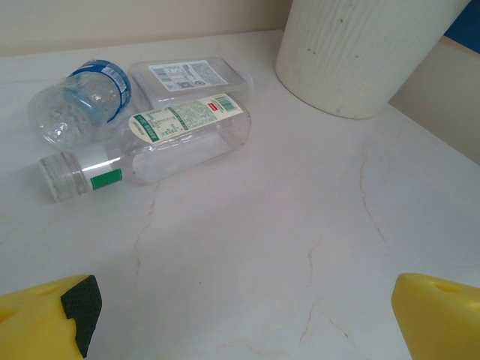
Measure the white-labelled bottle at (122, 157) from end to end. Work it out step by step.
True size ≈ 19.9 cm
Endpoints: (49, 187), (244, 108)
Apparent size = sqrt((244 - 49)^2 + (187 - 108)^2) = 210 px
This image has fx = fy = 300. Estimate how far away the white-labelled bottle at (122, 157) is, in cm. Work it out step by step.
Depth = focal length * true size / apparent size = 300 * 19.9 / 210 = 28.4 cm
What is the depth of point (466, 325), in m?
0.064
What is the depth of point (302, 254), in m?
0.295
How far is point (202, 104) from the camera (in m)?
0.310
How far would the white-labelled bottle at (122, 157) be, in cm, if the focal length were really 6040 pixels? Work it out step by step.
Depth = focal length * true size / apparent size = 6040 * 19.9 / 210 = 572.4 cm
